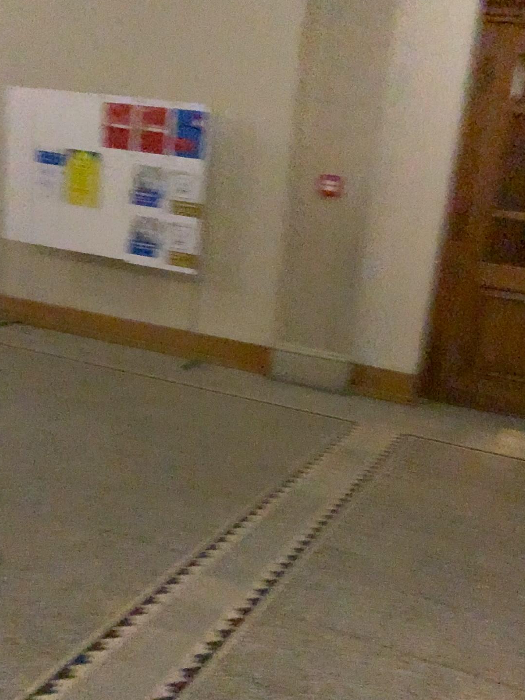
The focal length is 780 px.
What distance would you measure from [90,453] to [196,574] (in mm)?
1294

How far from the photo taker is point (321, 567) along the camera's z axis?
306cm

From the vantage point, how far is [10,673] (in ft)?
7.23

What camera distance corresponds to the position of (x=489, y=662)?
251 centimetres

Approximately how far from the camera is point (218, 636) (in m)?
2.51

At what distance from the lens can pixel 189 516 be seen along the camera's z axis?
340cm

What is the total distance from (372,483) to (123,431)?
56.1 inches

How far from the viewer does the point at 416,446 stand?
15.4ft

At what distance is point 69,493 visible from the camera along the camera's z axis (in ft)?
11.4

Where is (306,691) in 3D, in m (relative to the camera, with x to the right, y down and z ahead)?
(0.13, 1.01, 2.25)

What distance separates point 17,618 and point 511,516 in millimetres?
2426

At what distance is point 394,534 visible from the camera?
3.42 metres

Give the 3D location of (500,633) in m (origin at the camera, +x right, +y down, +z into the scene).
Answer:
(0.85, 1.01, 2.70)

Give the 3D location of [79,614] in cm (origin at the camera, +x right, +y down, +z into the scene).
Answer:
(-60, 87, 253)

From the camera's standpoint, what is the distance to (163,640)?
245 cm
